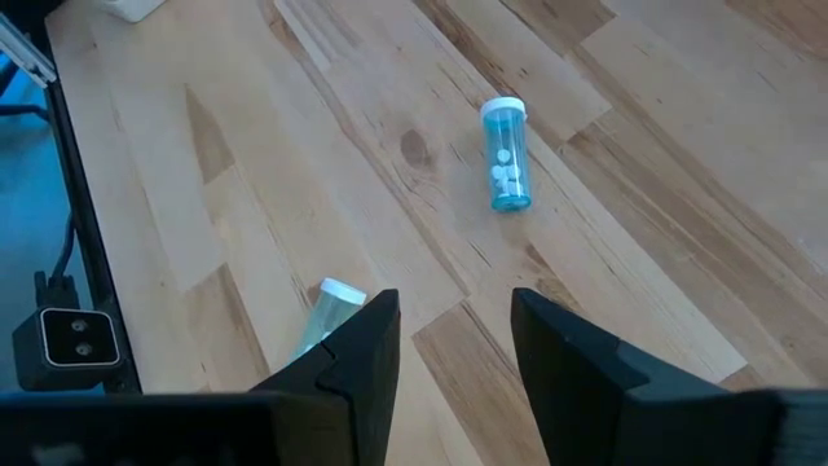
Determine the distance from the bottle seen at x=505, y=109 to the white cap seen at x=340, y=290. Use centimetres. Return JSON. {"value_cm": 13.9}
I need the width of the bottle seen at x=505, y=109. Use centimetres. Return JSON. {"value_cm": 2.4}
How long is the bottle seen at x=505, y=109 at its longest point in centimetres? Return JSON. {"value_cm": 6.5}
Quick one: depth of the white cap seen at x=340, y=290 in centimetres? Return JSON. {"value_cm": 23.8}
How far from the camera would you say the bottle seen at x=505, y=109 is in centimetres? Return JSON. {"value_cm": 24.0}
